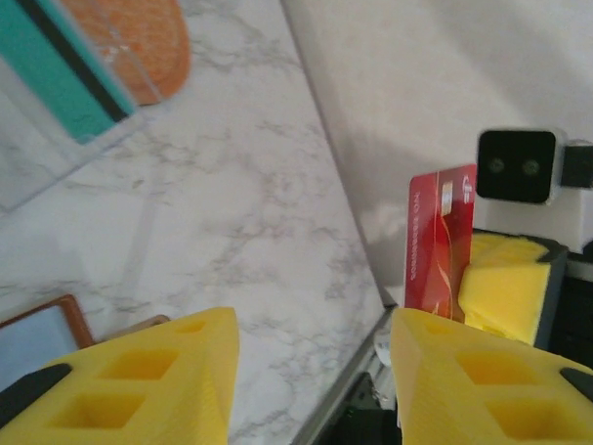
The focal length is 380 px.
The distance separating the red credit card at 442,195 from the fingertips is 6.3 centimetres.
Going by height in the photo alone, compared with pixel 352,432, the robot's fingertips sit higher.
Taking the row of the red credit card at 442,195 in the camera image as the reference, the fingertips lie below it.
